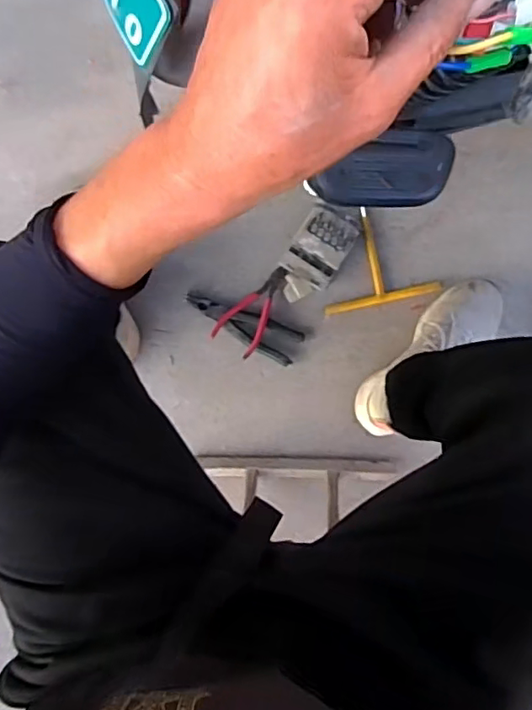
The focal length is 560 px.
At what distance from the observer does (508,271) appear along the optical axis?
33.88 inches

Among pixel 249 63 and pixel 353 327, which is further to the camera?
pixel 353 327

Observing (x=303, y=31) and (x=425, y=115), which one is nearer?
(x=303, y=31)

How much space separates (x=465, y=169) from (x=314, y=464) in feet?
1.641

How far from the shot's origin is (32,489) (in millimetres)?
411

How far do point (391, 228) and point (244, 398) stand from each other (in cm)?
34.5

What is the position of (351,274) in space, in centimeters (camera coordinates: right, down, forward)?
(13.0, -12.4, 85.0)

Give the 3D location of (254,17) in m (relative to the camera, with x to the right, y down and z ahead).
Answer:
(-0.004, -0.115, 0.183)

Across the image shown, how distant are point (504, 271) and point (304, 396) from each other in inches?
14.28

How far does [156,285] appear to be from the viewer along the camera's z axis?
33.32 inches

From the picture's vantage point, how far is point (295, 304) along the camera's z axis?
0.851 m

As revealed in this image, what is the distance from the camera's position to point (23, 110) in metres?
0.843

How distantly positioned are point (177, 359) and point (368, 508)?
42.1 cm

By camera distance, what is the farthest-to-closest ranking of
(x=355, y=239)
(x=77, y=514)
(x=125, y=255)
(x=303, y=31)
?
(x=355, y=239)
(x=77, y=514)
(x=125, y=255)
(x=303, y=31)

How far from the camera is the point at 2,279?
268 mm

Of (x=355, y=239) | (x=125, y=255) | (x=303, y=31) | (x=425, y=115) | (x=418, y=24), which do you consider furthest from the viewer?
(x=355, y=239)

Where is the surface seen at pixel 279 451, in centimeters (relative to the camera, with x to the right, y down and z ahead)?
(2.2, 15.0, 89.2)

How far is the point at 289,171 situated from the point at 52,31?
0.803 m

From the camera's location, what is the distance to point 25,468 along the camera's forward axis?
40.2 cm

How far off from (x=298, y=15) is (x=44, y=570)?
0.419 m

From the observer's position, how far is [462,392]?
1.818ft

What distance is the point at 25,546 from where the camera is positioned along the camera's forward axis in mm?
421

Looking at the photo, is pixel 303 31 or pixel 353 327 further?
pixel 353 327
